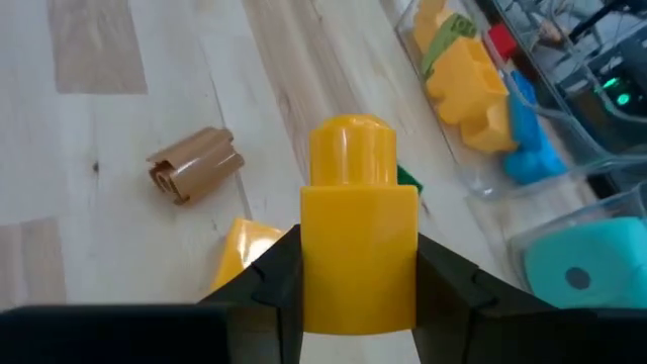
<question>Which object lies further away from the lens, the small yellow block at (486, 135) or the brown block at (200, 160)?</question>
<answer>the small yellow block</answer>
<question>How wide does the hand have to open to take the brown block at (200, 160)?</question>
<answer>4.6 centimeters</answer>
